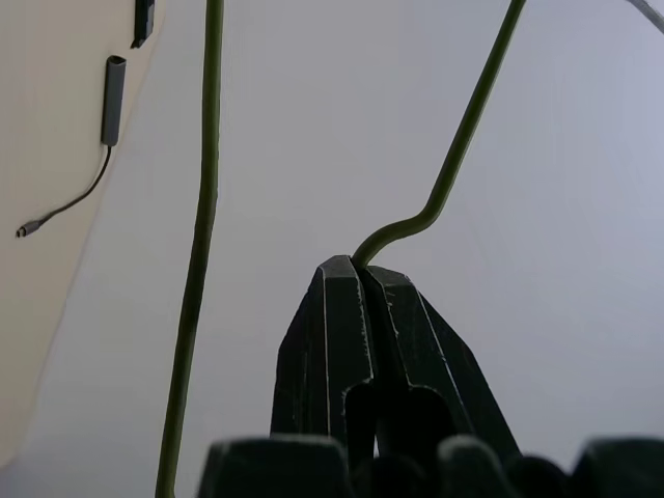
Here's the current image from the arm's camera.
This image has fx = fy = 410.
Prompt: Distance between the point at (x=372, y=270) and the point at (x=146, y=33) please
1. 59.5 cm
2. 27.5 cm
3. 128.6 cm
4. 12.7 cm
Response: 1.

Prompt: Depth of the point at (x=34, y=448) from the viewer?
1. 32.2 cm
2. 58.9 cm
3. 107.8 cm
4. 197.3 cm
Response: 2.

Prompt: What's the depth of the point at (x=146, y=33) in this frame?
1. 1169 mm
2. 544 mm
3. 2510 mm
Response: 2.

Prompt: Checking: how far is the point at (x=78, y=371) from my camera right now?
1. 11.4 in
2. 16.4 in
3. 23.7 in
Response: 3.

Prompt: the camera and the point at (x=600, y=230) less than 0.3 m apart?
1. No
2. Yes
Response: 1.

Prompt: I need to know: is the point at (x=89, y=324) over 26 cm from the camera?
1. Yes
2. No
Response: 1.

